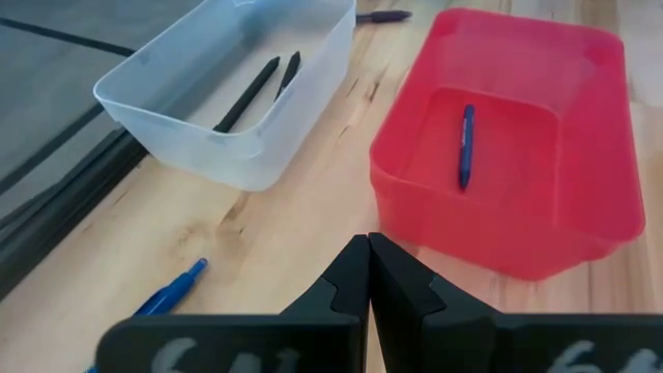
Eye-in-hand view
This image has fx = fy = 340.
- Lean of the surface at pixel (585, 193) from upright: 2°
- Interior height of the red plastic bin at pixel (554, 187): 6.5 cm
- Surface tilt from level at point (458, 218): 86°
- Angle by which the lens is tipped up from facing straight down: 37°
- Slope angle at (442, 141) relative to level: 0°
